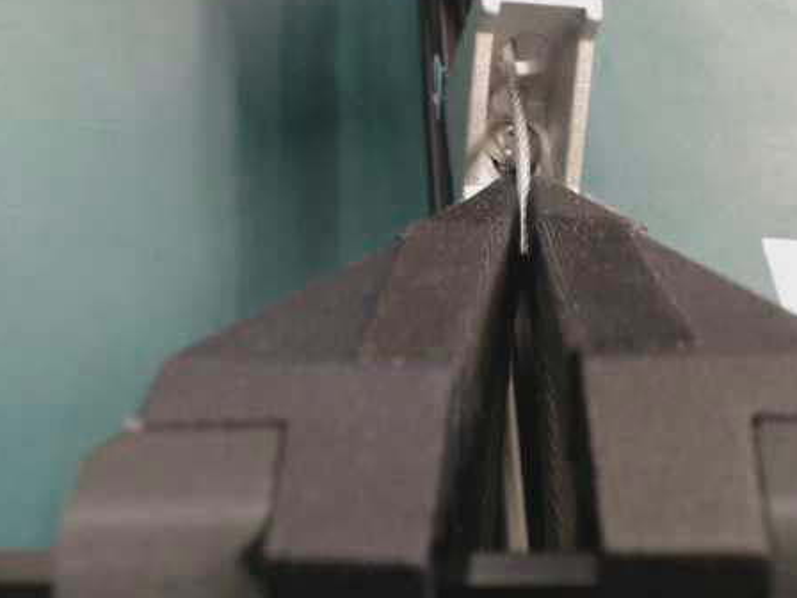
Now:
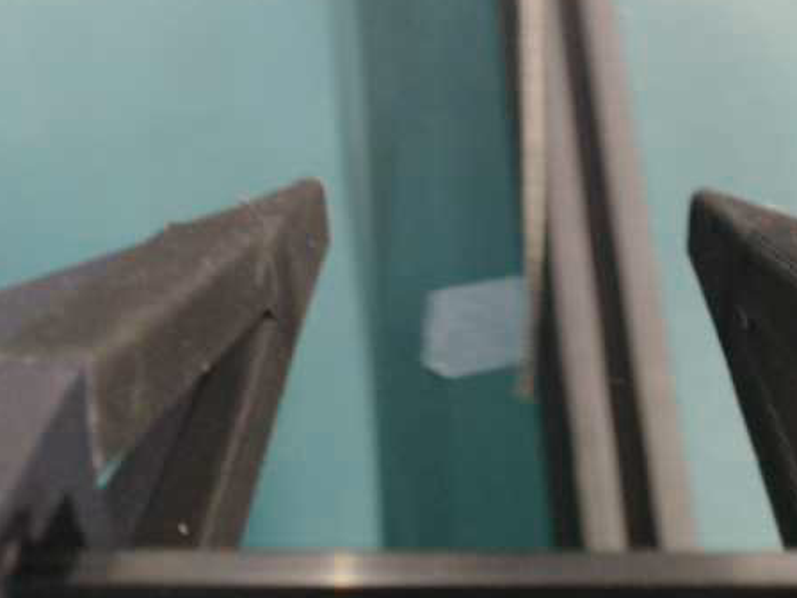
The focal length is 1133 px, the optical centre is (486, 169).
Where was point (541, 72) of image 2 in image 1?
out of view
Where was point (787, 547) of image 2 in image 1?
on the gripper
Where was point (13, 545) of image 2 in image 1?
on the gripper
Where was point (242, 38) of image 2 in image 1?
out of view
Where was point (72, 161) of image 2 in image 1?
out of view
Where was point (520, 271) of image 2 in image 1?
out of view
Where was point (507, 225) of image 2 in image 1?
out of view
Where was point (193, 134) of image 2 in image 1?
out of view
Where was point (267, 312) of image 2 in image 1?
on the gripper
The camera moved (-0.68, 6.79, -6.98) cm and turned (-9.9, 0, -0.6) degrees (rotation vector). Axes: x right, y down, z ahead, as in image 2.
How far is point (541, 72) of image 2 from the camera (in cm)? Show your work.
In image 1: out of view, so can't triangulate
Depth ≈ 21.4 cm
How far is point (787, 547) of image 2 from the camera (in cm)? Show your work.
In image 1: it moves with the camera, so can't triangulate
Depth ≈ 12.9 cm
